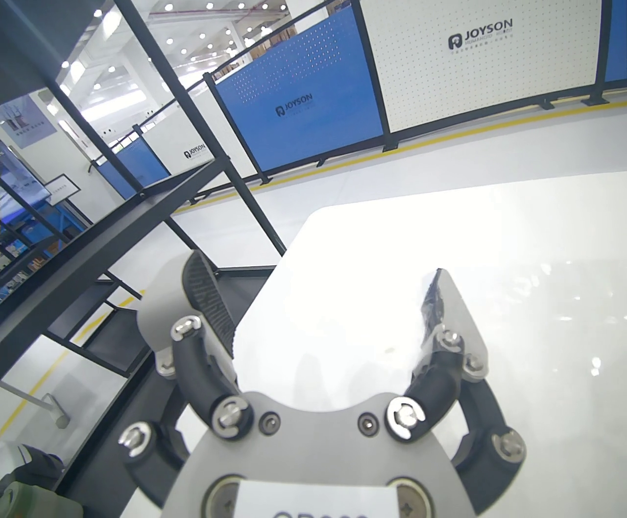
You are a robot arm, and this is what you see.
* **distant one of the surface at (397,220), the surface at (256,171):** surface at (256,171)
* **distant one of the surface at (450,167), the surface at (78,188):** surface at (78,188)
* **distant one of the surface at (359,221), the surface at (444,15):** surface at (444,15)
* **the surface at (355,80) distance from lens (meters):** 1.84
* **point-to-point distance the surface at (444,15)–the surface at (355,80) (meters):** 0.71
